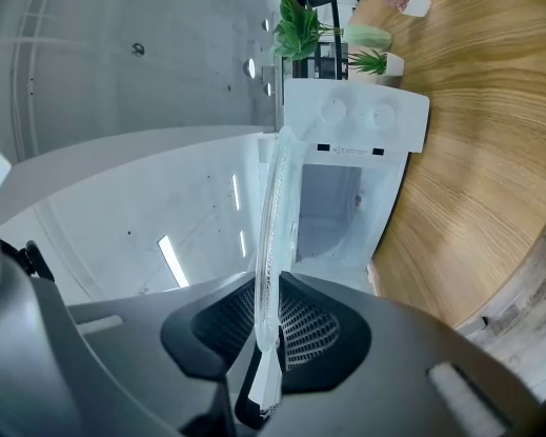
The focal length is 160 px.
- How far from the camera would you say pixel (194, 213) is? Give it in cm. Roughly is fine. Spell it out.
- three hundred fifty centimetres
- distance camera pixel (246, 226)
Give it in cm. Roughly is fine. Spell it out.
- five hundred sixty-six centimetres
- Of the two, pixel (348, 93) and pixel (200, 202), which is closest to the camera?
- pixel (348, 93)
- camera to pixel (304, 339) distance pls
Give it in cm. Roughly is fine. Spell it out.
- nine centimetres
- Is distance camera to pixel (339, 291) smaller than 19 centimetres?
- yes
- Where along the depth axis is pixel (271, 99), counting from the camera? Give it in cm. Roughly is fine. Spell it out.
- four hundred fifty-five centimetres
